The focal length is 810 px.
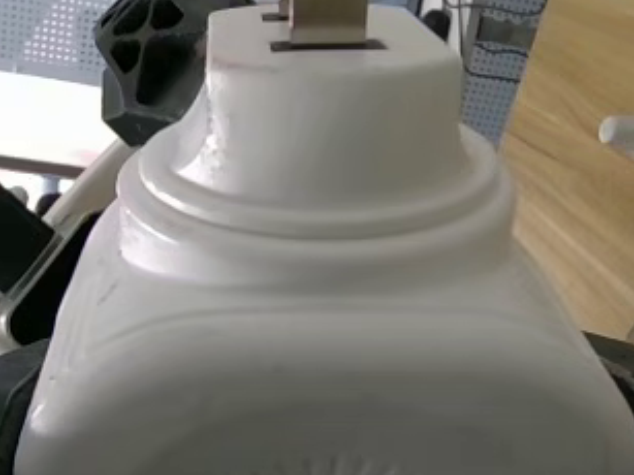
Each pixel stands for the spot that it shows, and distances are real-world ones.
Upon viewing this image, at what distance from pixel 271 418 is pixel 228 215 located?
0.66 inches

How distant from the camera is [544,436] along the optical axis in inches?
2.68

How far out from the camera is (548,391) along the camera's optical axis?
6.7 centimetres

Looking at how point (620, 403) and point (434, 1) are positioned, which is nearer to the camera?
point (620, 403)

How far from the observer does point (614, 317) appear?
557 mm

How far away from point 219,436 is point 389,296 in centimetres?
1.8

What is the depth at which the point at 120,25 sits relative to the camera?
0.179 meters

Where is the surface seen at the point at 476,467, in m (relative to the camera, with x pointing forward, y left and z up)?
(0.069, -0.013, -0.019)

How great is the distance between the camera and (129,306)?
68mm

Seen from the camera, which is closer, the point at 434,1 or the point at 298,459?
the point at 298,459

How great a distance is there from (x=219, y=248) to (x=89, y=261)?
0.80 inches

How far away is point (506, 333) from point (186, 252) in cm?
2.7

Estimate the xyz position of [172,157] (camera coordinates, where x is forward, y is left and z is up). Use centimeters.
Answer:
(7.4, 1.4, 0.7)

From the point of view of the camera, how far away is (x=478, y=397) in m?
0.066

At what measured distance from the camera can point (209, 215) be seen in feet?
0.220

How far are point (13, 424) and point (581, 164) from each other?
59.8cm

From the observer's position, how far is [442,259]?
0.070 meters

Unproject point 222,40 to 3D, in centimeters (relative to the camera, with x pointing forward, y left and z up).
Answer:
(7.3, 0.9, 1.8)

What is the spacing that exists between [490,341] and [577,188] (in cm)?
58.9

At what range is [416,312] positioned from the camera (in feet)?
0.219
